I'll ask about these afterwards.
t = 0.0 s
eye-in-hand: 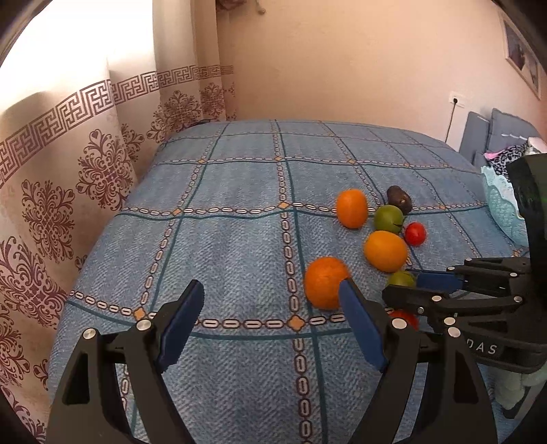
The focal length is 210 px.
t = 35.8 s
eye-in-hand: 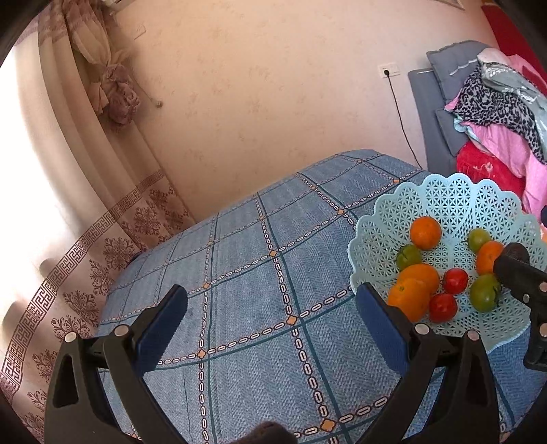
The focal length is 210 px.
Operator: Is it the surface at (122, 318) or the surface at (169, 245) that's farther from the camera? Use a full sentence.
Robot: Given the surface at (122, 318) and the surface at (169, 245), the farther one from the lens is the surface at (169, 245).
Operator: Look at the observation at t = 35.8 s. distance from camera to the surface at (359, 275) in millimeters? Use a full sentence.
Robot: Along the camera's viewing axis, the surface at (359, 275) is 167 millimetres out.
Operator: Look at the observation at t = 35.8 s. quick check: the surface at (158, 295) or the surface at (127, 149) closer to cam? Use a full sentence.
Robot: Between the surface at (127, 149) and the surface at (158, 295), the nearer to the camera turns out to be the surface at (158, 295).
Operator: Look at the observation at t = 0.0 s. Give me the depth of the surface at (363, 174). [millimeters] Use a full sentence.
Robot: The surface at (363, 174) sits 306 millimetres from the camera.
